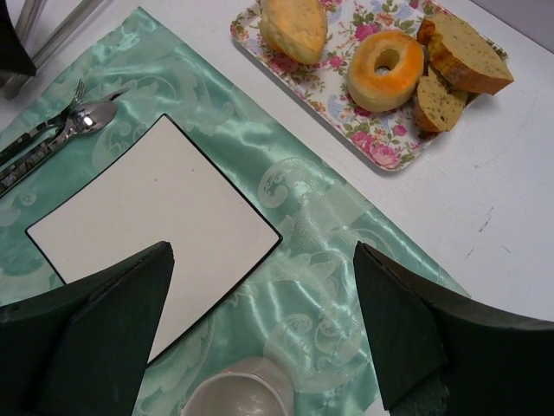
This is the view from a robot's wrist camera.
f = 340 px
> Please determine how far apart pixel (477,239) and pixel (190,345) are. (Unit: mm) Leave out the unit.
329
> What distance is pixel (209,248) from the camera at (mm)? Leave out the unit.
374
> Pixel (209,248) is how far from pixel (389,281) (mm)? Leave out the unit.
291
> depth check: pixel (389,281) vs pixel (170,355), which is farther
pixel (170,355)
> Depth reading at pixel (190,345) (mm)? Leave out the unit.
359
